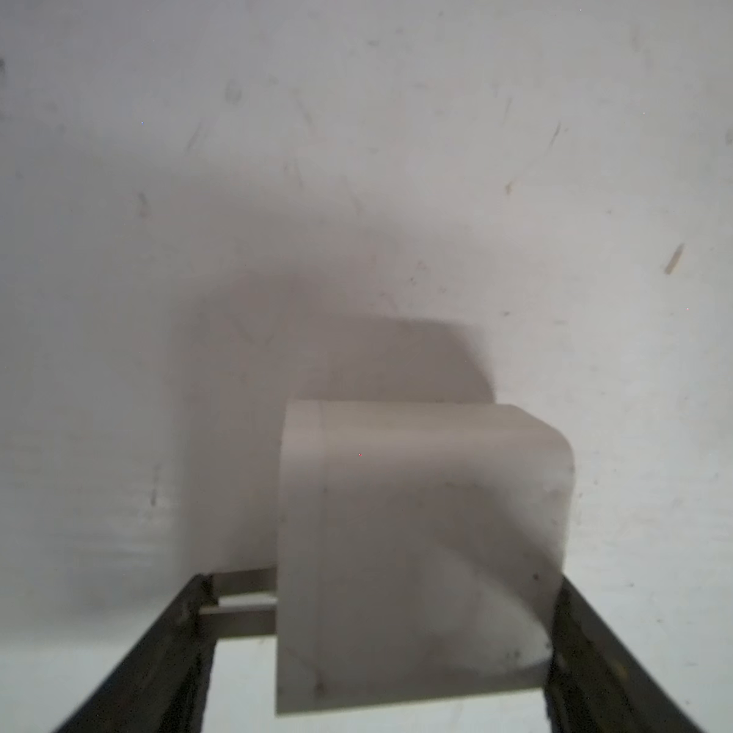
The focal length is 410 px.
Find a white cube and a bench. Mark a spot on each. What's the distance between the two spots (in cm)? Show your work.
White cube: at (420, 557), depth ≈ 7.4 cm
Bench: at (35, 190), depth ≈ 8.2 cm
Offset across the image ≈ 10.0 cm
Depth offset = 8.2 − 7.4 = 0.8 cm
Distance = √(offset across the image² + depth offset²) = √(10.0² + 0.8²) = 10.0 cm
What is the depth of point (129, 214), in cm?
8.5
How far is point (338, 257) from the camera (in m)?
0.09
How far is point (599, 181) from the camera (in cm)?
10.0
